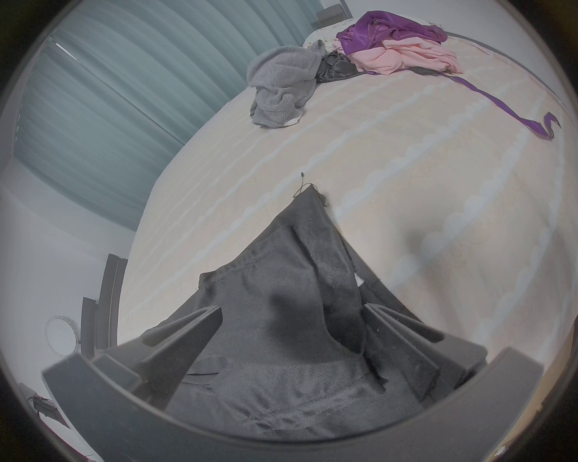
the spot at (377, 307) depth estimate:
79 mm.
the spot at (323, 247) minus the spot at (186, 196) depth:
-252 mm.
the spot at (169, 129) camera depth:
1006 mm.
